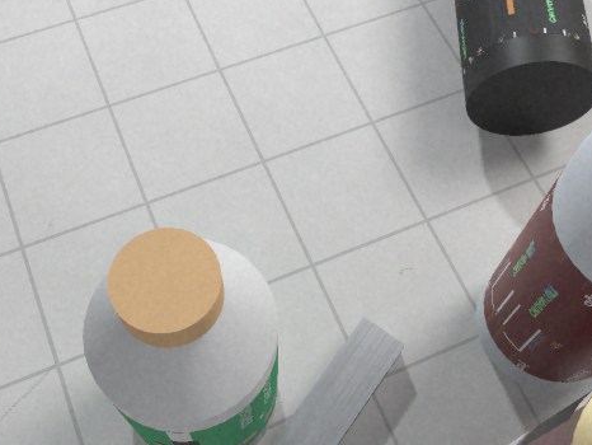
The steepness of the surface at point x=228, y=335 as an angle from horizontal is 57°.
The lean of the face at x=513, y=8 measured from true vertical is 65°.
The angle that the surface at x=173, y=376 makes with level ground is 56°.
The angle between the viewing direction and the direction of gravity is 26°.
